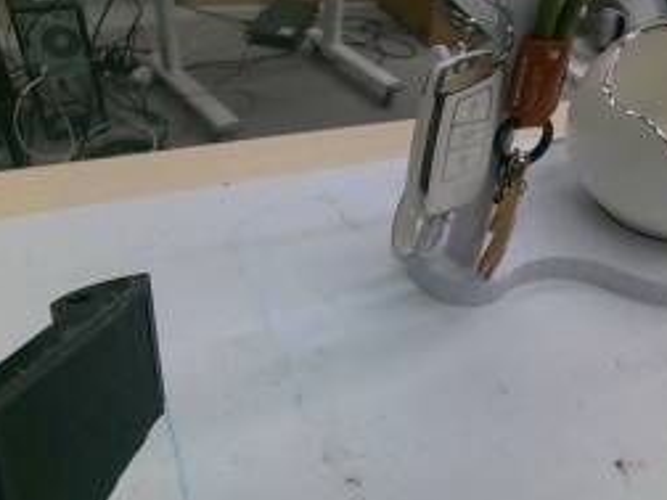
Input: What's the straight distance from the keys near (459, 130) over to the surface at (72, 358)?
Output: 19.1 centimetres
Input: How far apart, point to point, are the surface at (355, 207) and the surface at (363, 33)?
Output: 216.7 centimetres
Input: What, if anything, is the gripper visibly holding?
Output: Nothing visible.
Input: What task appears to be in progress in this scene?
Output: The gripper appears to be working near items hanging from a white stand on a table, although the exact task is not clear.
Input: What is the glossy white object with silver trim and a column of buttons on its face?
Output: It is a car key fob.
